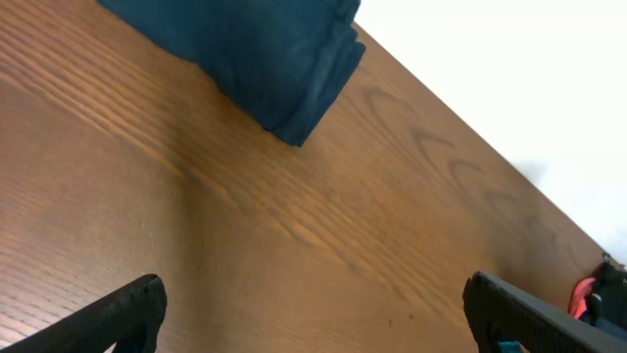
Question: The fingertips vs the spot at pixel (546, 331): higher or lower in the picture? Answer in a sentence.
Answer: The fingertips are higher in the picture.

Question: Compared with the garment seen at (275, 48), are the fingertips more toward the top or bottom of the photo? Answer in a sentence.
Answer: The fingertips are closer to the bottom edge than the garment seen at (275, 48).

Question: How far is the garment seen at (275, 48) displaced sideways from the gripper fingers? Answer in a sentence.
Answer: Compared with the fingertips, the garment seen at (275, 48) sits off to the side by 4.8 centimetres to the left.

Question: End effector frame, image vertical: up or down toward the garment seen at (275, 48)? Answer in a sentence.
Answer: To face the garment seen at (275, 48) head-on, the arm should shift in its camera frame up.

